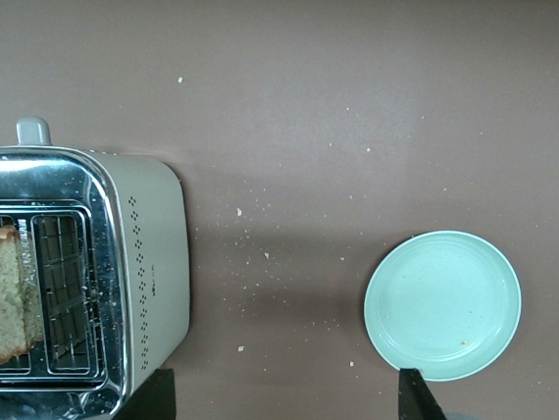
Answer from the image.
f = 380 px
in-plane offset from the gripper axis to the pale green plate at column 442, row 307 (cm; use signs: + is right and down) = 18, 6
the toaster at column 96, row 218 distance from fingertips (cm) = 23
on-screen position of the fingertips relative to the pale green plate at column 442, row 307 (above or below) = below
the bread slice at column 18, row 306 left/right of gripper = left
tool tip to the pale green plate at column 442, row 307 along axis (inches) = 13
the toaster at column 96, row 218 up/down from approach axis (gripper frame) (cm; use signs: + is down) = -6
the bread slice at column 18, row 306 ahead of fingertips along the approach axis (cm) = 15
